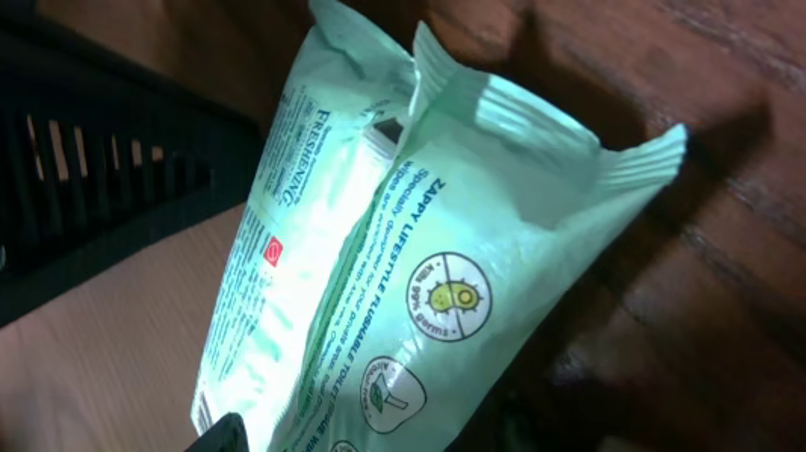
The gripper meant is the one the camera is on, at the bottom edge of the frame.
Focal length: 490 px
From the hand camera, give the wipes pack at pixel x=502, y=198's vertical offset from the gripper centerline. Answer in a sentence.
In the wrist view, the vertical jog that puts the tool tip in line with the wipes pack at pixel x=502, y=198 is 50 mm up.
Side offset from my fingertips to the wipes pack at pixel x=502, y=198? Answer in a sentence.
The left/right displacement of the wipes pack at pixel x=502, y=198 relative to the tool tip is 22 mm right.
